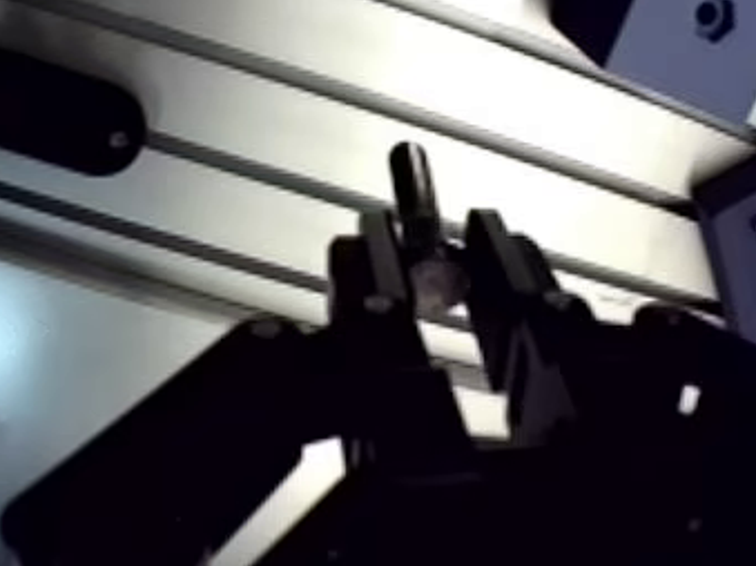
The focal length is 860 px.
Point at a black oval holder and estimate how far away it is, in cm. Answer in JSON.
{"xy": [36, 110], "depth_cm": 37.8}
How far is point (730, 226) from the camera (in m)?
0.394
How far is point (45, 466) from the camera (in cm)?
47.0
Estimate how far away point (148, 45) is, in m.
0.383
